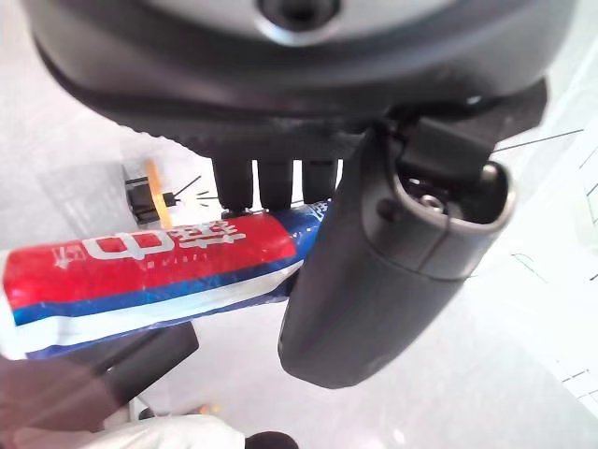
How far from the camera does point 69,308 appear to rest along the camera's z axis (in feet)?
0.229

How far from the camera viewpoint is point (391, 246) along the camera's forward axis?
0.058m

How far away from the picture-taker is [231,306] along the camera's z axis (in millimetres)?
95

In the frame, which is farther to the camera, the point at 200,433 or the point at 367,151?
the point at 200,433

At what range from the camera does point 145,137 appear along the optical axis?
0.470 m

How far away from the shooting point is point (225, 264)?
9.2 centimetres

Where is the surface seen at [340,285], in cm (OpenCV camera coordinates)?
(0.9, 1.2, 6.7)

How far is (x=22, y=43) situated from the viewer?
32.0 centimetres

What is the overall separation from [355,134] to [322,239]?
0.027 metres

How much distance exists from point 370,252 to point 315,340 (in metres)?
0.034

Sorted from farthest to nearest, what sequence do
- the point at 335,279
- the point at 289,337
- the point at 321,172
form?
the point at 321,172 → the point at 289,337 → the point at 335,279

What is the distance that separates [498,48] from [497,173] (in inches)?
0.90

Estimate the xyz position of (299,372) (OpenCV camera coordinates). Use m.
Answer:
(-0.001, 0.045, 0.092)

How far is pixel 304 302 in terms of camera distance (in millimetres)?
79

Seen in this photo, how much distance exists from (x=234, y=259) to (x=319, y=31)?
2.69 inches

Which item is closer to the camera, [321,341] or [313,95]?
[313,95]

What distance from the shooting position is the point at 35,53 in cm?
33.2

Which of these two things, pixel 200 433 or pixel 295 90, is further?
pixel 200 433

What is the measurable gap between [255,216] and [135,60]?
0.209 ft

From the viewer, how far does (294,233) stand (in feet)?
0.358

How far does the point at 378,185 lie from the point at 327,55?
0.026 m

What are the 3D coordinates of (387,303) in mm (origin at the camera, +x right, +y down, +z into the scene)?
(19, 16, 64)

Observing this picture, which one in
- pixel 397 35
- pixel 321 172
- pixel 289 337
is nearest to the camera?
pixel 397 35
